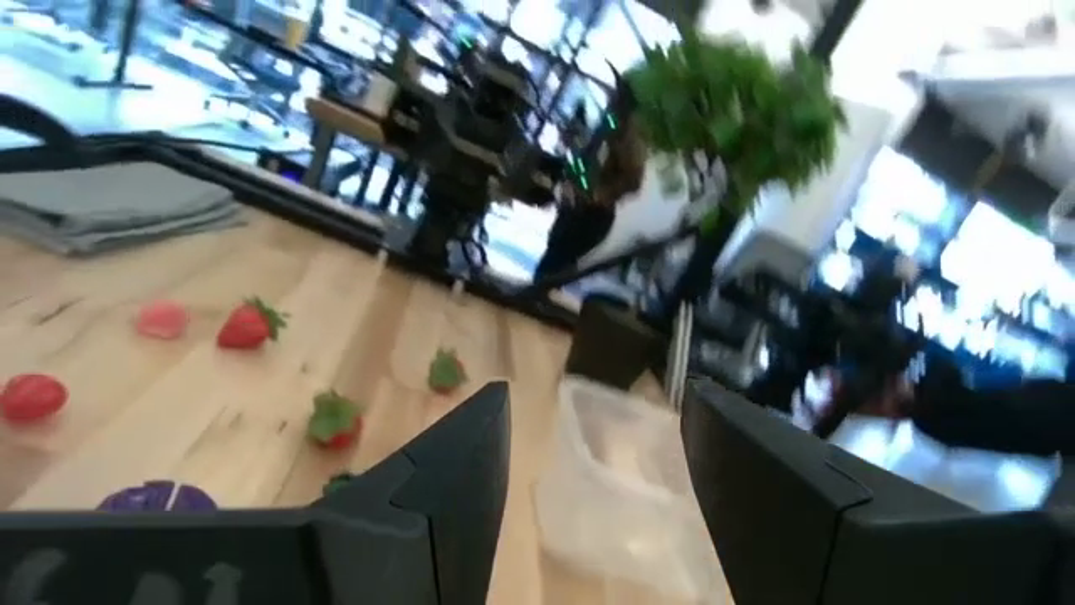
Pushing the roundish dark purple fruit @ (x=158, y=496) to the strawberry @ (x=256, y=321) moves it, in depth from the camera, farther
For the roundish dark purple fruit @ (x=158, y=496) versus the strawberry @ (x=256, y=321) in the camera frame, the vertical direction is down.
